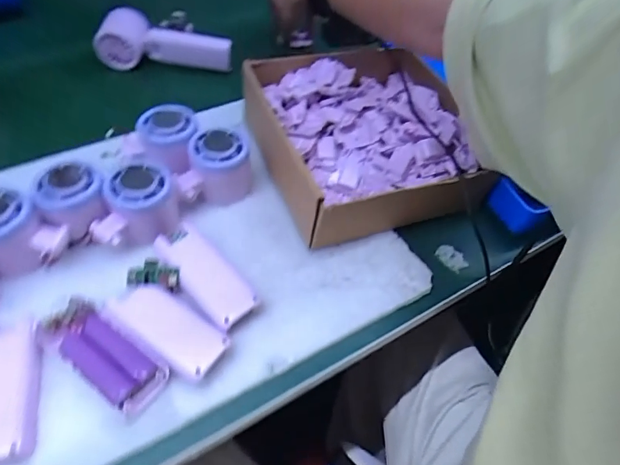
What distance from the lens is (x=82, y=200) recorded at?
1.186 ft

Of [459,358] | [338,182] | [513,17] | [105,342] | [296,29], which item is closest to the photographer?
[513,17]

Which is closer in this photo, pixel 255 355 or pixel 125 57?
pixel 255 355

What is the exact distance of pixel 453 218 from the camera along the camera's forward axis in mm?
460

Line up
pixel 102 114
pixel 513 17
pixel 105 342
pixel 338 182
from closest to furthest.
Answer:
pixel 513 17
pixel 105 342
pixel 338 182
pixel 102 114

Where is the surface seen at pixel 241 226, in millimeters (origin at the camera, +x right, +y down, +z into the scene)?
(-64, -6, 425)

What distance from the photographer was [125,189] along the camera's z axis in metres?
0.369

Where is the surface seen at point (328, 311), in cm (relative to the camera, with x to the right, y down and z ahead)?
(1.6, 6.7, 38.2)

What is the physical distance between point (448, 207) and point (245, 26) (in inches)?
19.38

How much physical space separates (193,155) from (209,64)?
215 mm

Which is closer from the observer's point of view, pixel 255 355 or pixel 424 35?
pixel 255 355

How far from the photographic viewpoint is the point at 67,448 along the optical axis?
30.6cm

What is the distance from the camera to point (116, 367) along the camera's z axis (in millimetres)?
322

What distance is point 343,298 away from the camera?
0.394m

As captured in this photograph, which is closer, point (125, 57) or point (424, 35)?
point (424, 35)

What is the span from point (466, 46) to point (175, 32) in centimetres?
36.0

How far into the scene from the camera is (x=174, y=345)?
33.7 cm

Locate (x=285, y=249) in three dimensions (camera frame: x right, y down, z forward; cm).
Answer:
(-2.2, 1.6, 42.0)

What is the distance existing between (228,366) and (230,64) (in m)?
0.387

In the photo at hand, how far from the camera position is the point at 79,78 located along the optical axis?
0.666 meters

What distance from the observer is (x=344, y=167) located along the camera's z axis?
44.9 cm

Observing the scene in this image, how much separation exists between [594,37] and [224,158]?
0.281 m

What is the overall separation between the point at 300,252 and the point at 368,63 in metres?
0.247
